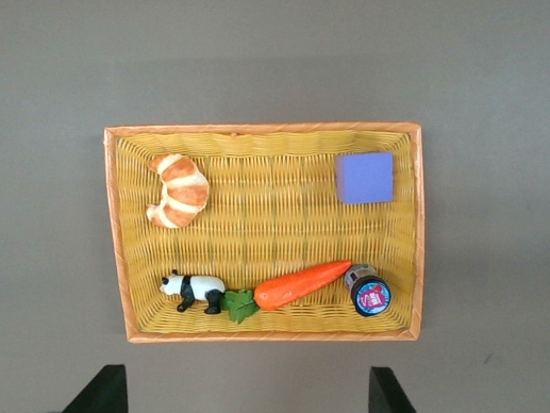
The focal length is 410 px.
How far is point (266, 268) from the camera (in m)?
0.59
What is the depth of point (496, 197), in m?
0.58
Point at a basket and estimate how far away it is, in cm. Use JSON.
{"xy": [273, 220], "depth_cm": 58.4}
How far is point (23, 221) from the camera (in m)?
0.59
